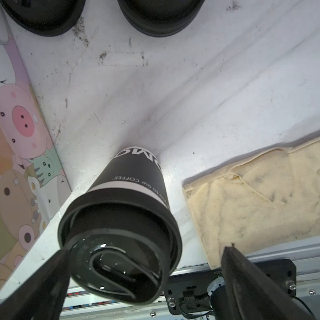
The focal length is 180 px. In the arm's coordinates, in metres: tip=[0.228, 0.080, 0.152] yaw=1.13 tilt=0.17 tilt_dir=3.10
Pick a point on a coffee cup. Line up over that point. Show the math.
Coffee cup: pixel (135, 177)
Spot straight below the gripper: (150, 161)
Gap right in the picture ≈ -0.008 m
Gap up in the picture ≈ 0.024 m, ignoring height (the point only appears below the landing spot because of the viewpoint)
Picture right, in the arm's axes = (cos(yaw), sin(yaw)) = (cos(1.13), sin(1.13)) = (0.427, 0.904)
Picture up, in the arm's axes = (-sin(yaw), cos(yaw)) = (-0.904, 0.427)
Move = gap right × picture right + gap up × picture up = -0.008 × (0.427, 0.904) + 0.024 × (-0.904, 0.427) = (-0.025, 0.003) m
Target = tip + move = (0.228, 0.080) + (-0.025, 0.003) = (0.203, 0.083) m
Length of the move = √((-0.025)² + 0.003²) = 0.025 m
Already lined up (within 0.02 m)? 0.025 ≥ 0.02, so no
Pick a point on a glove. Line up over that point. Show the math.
Glove: pixel (293, 188)
Spot straight below the gripper: (150, 161)
Gap right in the picture ≈ 0.177 m
Gap up in the picture ≈ -0.028 m
Picture right, in the arm's axes = (cos(yaw), sin(yaw)) = (cos(1.13), sin(1.13)) = (0.427, 0.904)
Picture up, in the arm's axes = (-sin(yaw), cos(yaw)) = (-0.904, 0.427)
Move = gap right × picture right + gap up × picture up = 0.177 × (0.427, 0.904) + (-0.028) × (-0.904, 0.427) = (0.101, 0.148) m
Target = tip + move = (0.228, 0.080) + (0.101, 0.148) = (0.329, 0.228) m
Length of the move = √(0.101² + 0.148²) = 0.179 m
Already lined up (within 0.02 m)? 0.179 ≥ 0.02, so no
